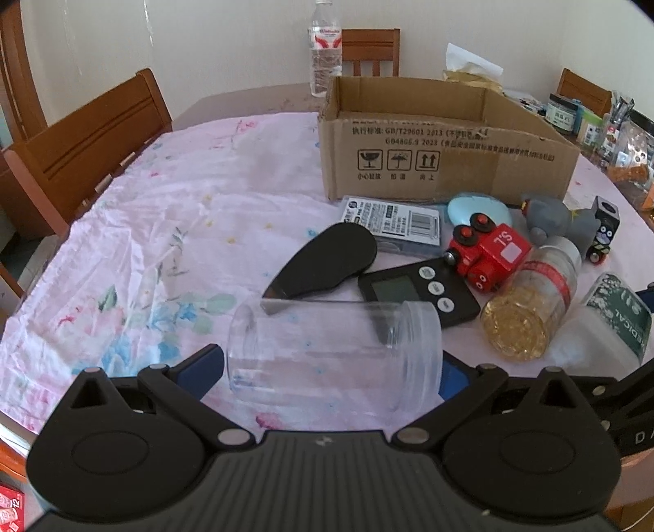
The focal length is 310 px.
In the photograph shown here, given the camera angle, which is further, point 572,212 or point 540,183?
point 540,183

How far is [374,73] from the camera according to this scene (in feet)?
3.536

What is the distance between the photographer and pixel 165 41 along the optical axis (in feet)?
3.040

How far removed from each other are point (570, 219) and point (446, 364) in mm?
194

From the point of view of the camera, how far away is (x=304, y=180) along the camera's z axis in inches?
11.39

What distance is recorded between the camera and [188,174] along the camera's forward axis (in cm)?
31.6

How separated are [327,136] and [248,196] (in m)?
0.098

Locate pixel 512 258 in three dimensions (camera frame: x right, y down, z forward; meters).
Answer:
(0.123, -0.011, 0.172)

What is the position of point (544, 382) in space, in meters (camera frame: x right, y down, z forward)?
(0.068, 0.033, 0.071)

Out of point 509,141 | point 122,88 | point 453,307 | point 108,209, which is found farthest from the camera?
point 122,88

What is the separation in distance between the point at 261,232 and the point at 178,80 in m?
1.368

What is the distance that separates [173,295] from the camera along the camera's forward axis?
7.69 inches

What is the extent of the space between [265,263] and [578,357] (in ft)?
0.742

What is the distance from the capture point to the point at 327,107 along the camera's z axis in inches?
9.57

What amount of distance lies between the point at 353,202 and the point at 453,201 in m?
0.084

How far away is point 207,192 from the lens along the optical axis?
282 mm

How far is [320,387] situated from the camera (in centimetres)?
12.6

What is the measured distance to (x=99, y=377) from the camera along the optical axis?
74 millimetres

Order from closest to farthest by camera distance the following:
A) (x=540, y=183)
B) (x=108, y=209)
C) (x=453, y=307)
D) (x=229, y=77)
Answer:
(x=453, y=307)
(x=540, y=183)
(x=108, y=209)
(x=229, y=77)

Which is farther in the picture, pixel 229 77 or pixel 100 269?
pixel 229 77

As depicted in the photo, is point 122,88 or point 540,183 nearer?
point 540,183

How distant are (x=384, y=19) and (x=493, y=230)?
4.198ft

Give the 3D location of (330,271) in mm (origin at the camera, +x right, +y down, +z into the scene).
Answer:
(4, -3, 189)
